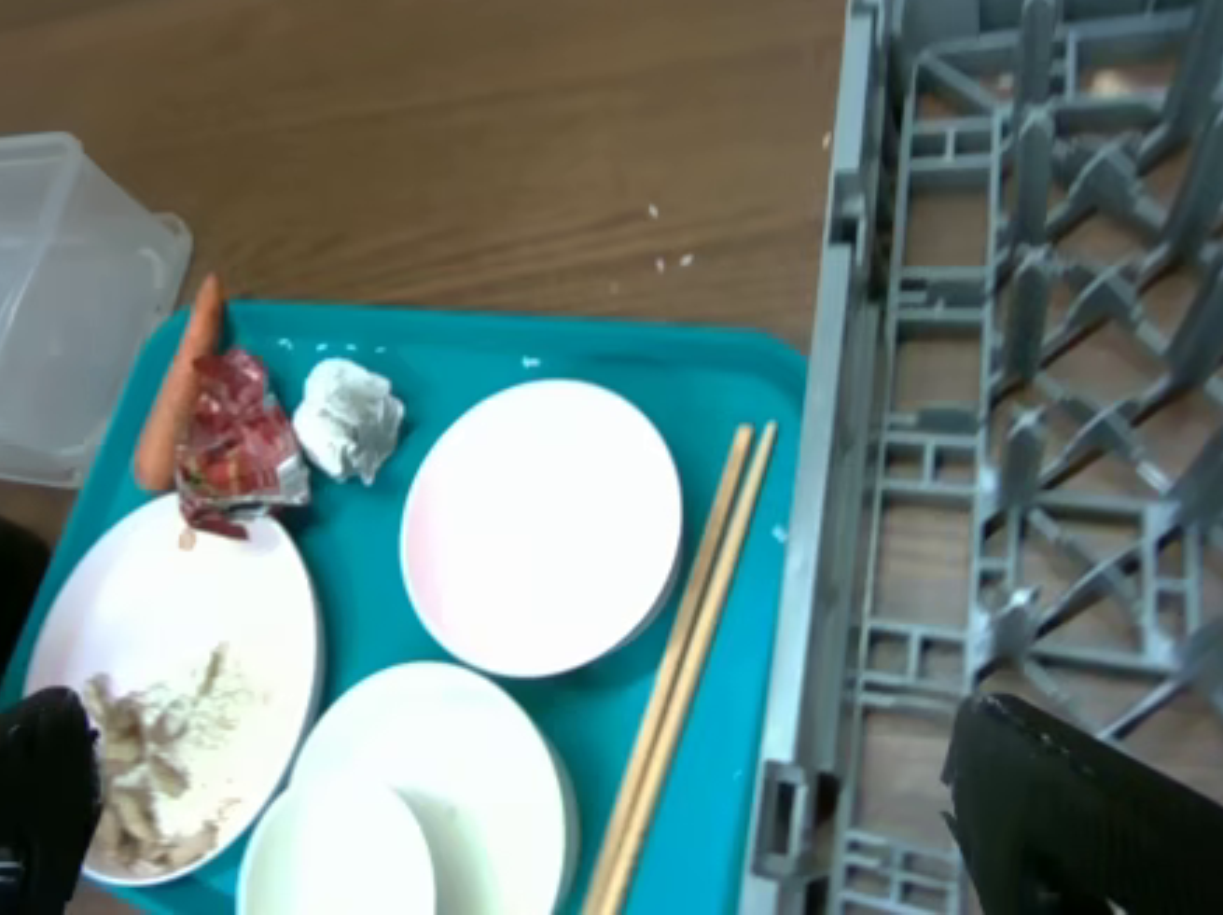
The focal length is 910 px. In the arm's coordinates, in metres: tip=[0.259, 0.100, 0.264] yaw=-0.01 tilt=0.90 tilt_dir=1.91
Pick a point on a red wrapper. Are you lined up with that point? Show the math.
Red wrapper: at (242, 468)
Spot straight below the gripper: (790, 773)
Offset right in the picture ≈ -0.273 m
Offset up in the picture ≈ 0.149 m
Picture right, in the arm's axes = (cos(yaw), sin(yaw)) = (cos(-0.01), sin(-0.01)) = (1.000, -0.010)
Picture up, in the arm's axes = (-sin(yaw), cos(yaw)) = (0.010, 1.000)
Move = offset right × picture right + offset up × picture up = -0.273 × (1.000, -0.010) + 0.149 × (0.010, 1.000) = (-0.272, 0.152) m
New position = tip + move = (0.259, 0.100) + (-0.272, 0.152) = (-0.013, 0.252) m
Length of the move = √((-0.272)² + 0.152²) = 0.312 m
Lined up (within 0.02 m)? 0.312 ≥ 0.02, so no
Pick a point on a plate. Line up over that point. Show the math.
Plate: at (169, 594)
Spot straight below the gripper: (790, 773)
Offset right in the picture ≈ -0.330 m
Offset up in the picture ≈ 0.092 m
Picture right, in the arm's axes = (cos(yaw), sin(yaw)) = (cos(-0.01), sin(-0.01)) = (1.000, -0.010)
Picture up, in the arm's axes = (-sin(yaw), cos(yaw)) = (0.010, 1.000)
Move = offset right × picture right + offset up × picture up = -0.330 × (1.000, -0.010) + 0.092 × (0.010, 1.000) = (-0.329, 0.095) m
New position = tip + move = (0.259, 0.100) + (-0.329, 0.095) = (-0.070, 0.195) m
Length of the move = √((-0.329)² + 0.095²) = 0.342 m
Lined up already (within 0.02 m)? 0.342 ≥ 0.02, so no
